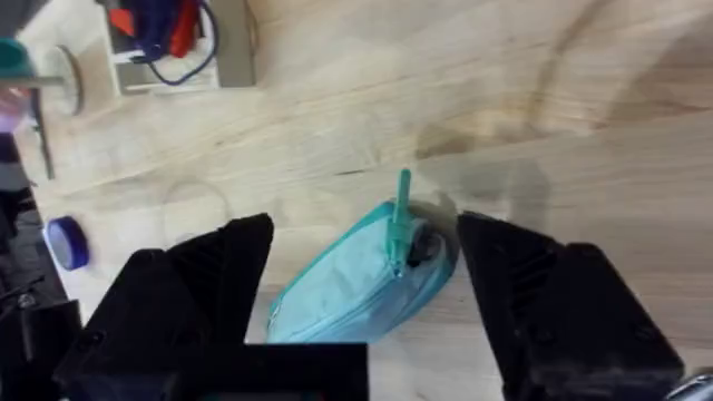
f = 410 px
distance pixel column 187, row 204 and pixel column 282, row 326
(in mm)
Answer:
~267 millimeters
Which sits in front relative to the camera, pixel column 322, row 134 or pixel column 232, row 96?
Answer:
pixel column 322, row 134
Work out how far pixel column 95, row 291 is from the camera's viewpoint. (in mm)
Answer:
~747 millimeters
